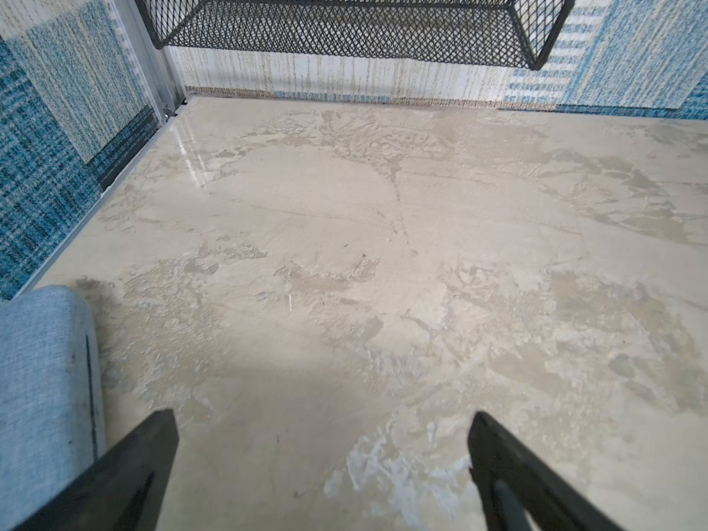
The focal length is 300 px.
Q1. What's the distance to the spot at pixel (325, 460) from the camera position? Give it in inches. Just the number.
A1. 6

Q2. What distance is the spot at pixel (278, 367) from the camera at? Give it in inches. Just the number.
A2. 7

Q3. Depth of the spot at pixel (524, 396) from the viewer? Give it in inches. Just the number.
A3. 7

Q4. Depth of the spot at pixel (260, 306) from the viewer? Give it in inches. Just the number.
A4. 8

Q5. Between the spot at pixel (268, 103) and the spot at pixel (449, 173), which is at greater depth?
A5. spot at pixel (268, 103)

